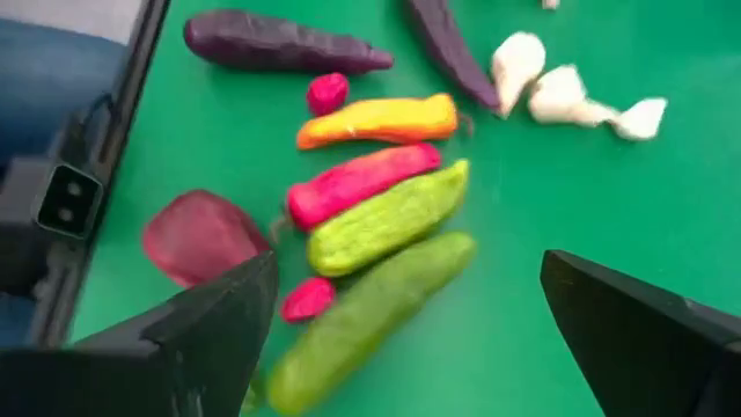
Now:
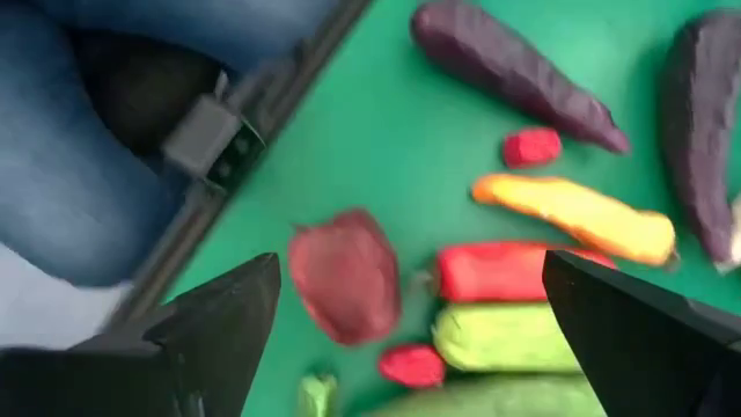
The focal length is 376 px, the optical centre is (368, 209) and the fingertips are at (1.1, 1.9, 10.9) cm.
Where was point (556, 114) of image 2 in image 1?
[326, 58]
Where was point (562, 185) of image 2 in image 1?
[357, 105]
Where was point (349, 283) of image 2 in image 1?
[206, 246]
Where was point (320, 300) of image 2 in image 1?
[183, 268]
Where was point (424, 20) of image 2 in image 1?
[194, 34]
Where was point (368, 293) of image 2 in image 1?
[228, 247]
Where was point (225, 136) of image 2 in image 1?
[47, 181]
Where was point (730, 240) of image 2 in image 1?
[495, 90]
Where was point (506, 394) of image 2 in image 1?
[382, 271]
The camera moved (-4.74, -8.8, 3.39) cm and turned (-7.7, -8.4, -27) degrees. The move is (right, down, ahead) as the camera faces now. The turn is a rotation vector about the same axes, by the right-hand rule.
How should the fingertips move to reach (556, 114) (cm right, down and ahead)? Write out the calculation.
Same point in image 1: (326, 58)
Lens distortion: small
Without the rotation = (326, 58) rotated by (7.7, 8.4, 27) degrees = (469, 6)
Shift in y = 6 - 114 = -108 px
Pixels from centre = 6 - 209 = -203 px
Depth = (focal length × move down - pixels from centre × move ahead) / shift = (376 × (-8.8) - (-203) × 3.39) / (-108) = (-3308.8 - (-688.17)) / (-108) = -2620.63 / (-108) = 24.3 cm
Right of the camera = (x - centre x) × depth / focal length = (556 - 368) × 24.3 / 376 = 12.2 cm
Down from the camera = (y - centre y) × depth / focal length = (114 - 209) × 24.3 / 376 = -6.1 cm
From the fingertips = (right, down, depth) - fingertips = (12.2, -6.1, 24.3) - (1.1, 1.9, 10.9) = (11.1, -8.0, 13.4) cm
Between the fingers? no
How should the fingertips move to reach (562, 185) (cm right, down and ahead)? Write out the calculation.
Same point in image 1: (357, 105)
Lens distortion: small
Without the rotation = (357, 105) rotated by (7.7, 8.4, 27) degrees = (475, 68)
Shift in y = 68 - 185 = -117 px
Pixels from centre = 68 - 209 = -141 px
Depth = (focal length × move down - pixels from centre × move ahead) / shift = (376 × (-8.8) - (-141) × 3.39) / (-117) = (-3308.8 - (-477.99)) / (-117) = -2830.81 / (-117) = 24.2 cm
Right of the camera = (x - centre x) × depth / focal length = (562 - 368) × 24.2 / 376 = 12.5 cm
Down from the camera = (y - centre y) × depth / focal length = (185 - 209) × 24.2 / 376 = -1.5 cm
From the fingertips = (right, down, depth) - fingertips = (12.5, -1.5, 24.2) - (1.1, 1.9, 10.9) = (11.4, -3.4, 13.3) cm
Between the fingers? no
